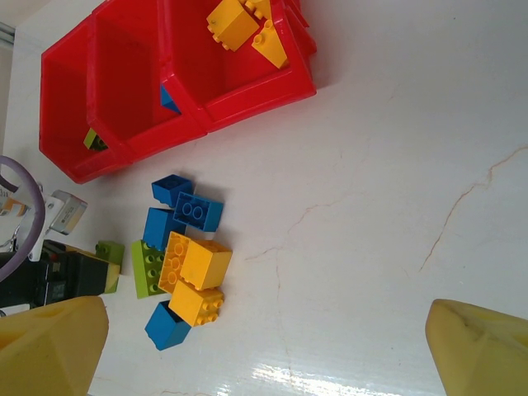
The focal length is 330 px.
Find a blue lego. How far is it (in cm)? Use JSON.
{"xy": [166, 329], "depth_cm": 32.7}
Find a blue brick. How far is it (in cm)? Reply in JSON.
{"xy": [162, 223], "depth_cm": 34.6}
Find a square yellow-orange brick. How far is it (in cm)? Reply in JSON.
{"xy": [208, 259], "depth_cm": 30.8}
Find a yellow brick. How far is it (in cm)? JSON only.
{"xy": [232, 26], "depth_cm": 32.6}
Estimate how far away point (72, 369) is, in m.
0.08
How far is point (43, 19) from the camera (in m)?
0.64
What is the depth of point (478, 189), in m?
0.23
